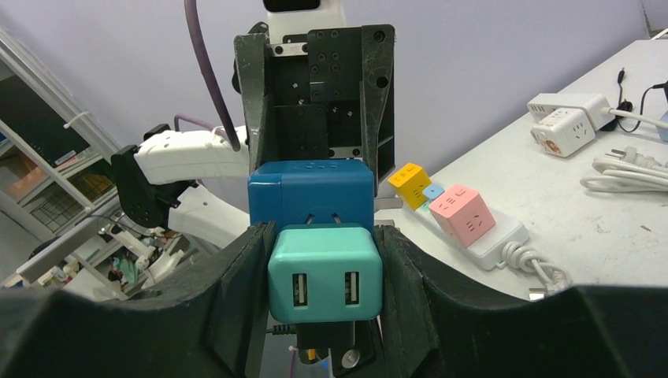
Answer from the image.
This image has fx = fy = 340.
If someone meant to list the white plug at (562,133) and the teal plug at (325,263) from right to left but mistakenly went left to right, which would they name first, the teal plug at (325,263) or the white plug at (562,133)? The teal plug
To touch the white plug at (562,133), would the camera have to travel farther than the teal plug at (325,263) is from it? Yes
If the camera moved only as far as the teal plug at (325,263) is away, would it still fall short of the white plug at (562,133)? Yes
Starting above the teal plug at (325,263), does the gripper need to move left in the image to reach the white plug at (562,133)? No
